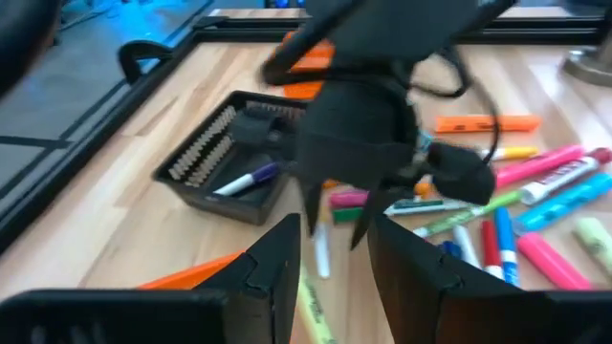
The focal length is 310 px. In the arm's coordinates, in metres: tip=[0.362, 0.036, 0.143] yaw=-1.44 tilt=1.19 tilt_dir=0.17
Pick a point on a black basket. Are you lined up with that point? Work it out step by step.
Black basket: pixel (208, 161)
Where the gripper would land if lowered straight down: below the image
Offset right in the image: about -0.130 m
Offset up in the image: about 0.191 m
Image right, in the arm's axes = (cos(yaw), sin(yaw)) = (cos(-1.44), sin(-1.44)) = (0.130, -0.991)
Image up, in the arm's axes = (-sin(yaw), cos(yaw)) = (0.991, 0.130)
Move = offset right * image right + offset up * image up = -0.130 * (0.130, -0.991) + 0.191 * (0.991, 0.130) = (0.172, 0.154) m
Target = tip + move = (0.362, 0.036) + (0.172, 0.154) = (0.534, 0.190) m
Distance to move = sqrt(0.172^2 + 0.154^2) = 0.231 m
Lined up (within 0.02 m)? 0.231 >= 0.02, so no
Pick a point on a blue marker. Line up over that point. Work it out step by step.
Blue marker: pixel (500, 214)
Where the gripper would land if lowered straight down: below the image
Offset right in the image: about 0.150 m
Offset up in the image: about 0.113 m
Image right, in the arm's axes = (cos(yaw), sin(yaw)) = (cos(-1.44), sin(-1.44)) = (0.130, -0.991)
Image up, in the arm's axes = (-sin(yaw), cos(yaw)) = (0.991, 0.130)
Move = offset right * image right + offset up * image up = 0.150 * (0.130, -0.991) + 0.113 * (0.991, 0.130) = (0.131, -0.134) m
Target = tip + move = (0.362, 0.036) + (0.131, -0.134) = (0.493, -0.098) m
Distance to move = sqrt(0.131^2 + (-0.134)^2) = 0.187 m
Lined up already (within 0.02 m)? 0.187 >= 0.02, so no
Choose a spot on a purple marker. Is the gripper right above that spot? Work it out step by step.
Purple marker: pixel (266, 171)
Where the gripper would land if lowered straight down: below the image
Offset right in the image: about -0.068 m
Offset up in the image: about 0.179 m
Image right, in the arm's axes = (cos(yaw), sin(yaw)) = (cos(-1.44), sin(-1.44)) = (0.130, -0.991)
Image up, in the arm's axes = (-sin(yaw), cos(yaw)) = (0.991, 0.130)
Move = offset right * image right + offset up * image up = -0.068 * (0.130, -0.991) + 0.179 * (0.991, 0.130) = (0.169, 0.091) m
Target = tip + move = (0.362, 0.036) + (0.169, 0.091) = (0.531, 0.127) m
Distance to move = sqrt(0.169^2 + 0.091^2) = 0.192 m
Lined up (within 0.02 m)? 0.192 >= 0.02, so no
